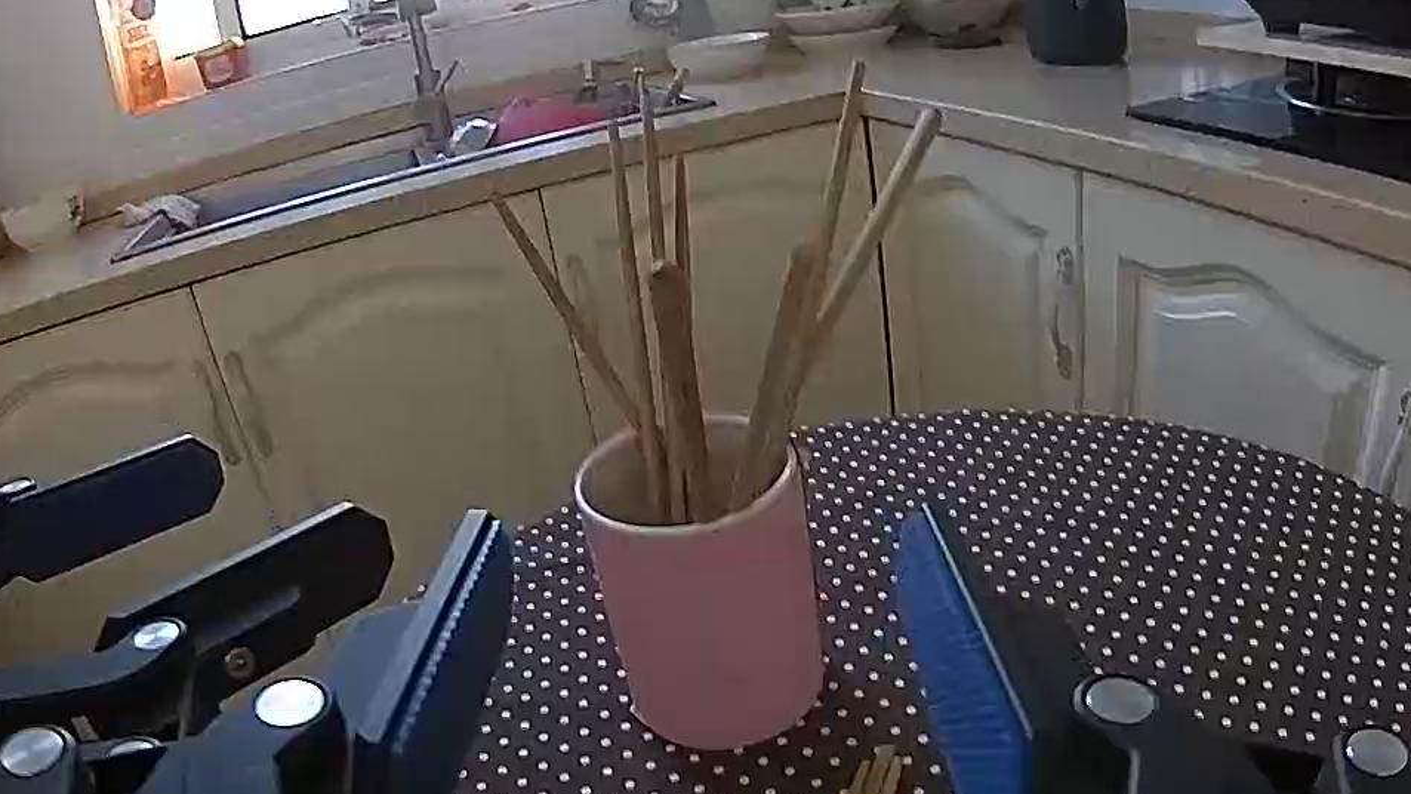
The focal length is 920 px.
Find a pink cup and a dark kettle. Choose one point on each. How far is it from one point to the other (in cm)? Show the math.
Pink cup: pixel (712, 609), depth ≈ 29.3 cm
Dark kettle: pixel (1074, 0), depth ≈ 106.7 cm
Offset across the image ≈ 67.8 cm
Depth offset = 106.7 - 29.3 = 77.4 cm
Distance = √(offset across the image² + depth offset²) = √(67.8² + 77.4²) = 102.9 cm
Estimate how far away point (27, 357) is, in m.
0.85
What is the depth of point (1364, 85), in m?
0.65
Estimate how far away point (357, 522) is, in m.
0.14
